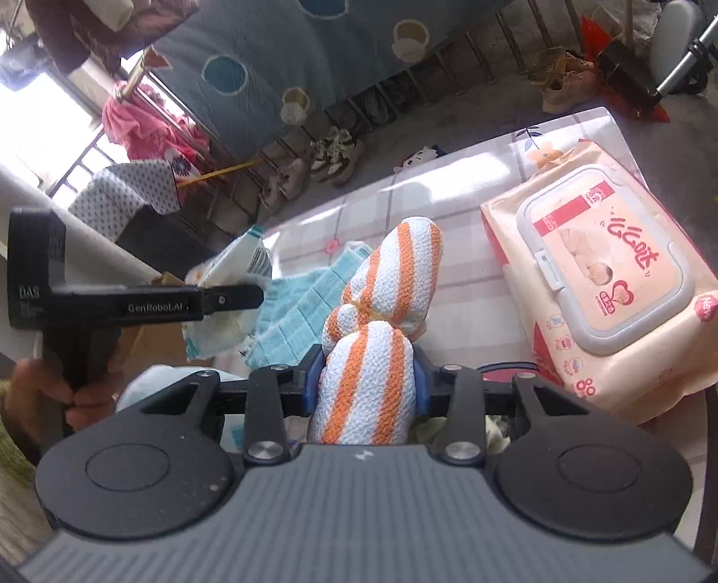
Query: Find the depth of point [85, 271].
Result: about 75.8 cm
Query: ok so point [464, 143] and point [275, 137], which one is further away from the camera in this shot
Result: point [275, 137]
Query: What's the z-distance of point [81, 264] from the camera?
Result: about 74.8 cm
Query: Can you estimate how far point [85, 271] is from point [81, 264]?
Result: about 2.3 cm
